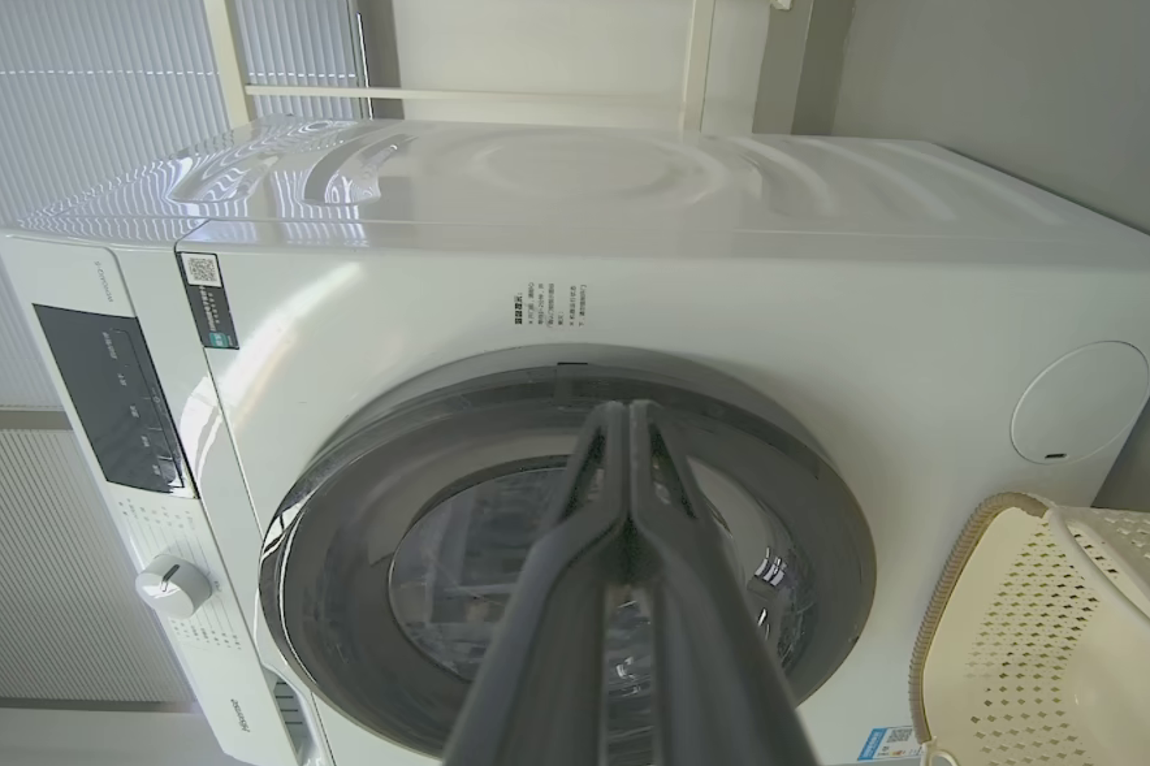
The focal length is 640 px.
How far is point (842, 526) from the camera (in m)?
0.425
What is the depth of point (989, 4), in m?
0.686
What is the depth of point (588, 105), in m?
1.137
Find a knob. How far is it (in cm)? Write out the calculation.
Location: (171, 589)
Endpoints: (152, 560), (195, 609)
Span in the image = √((195 - 152)² + (609 - 560)²) = 65 px
Real span ≈ 5.0 cm
Depth = focal length · real span / span in the image = 640 · 5.0 / 65 = 49.2 cm
